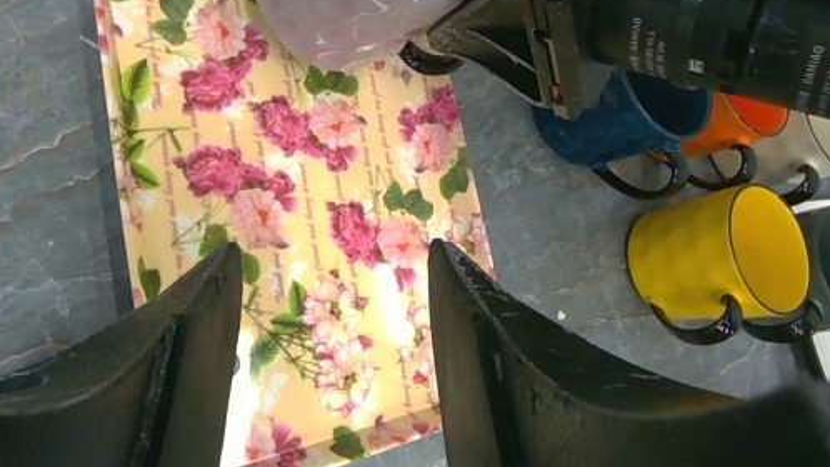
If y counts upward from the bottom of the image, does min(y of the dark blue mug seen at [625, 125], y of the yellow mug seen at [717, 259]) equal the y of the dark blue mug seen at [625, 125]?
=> No.
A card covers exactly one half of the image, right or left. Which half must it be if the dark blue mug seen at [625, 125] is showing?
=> Left.
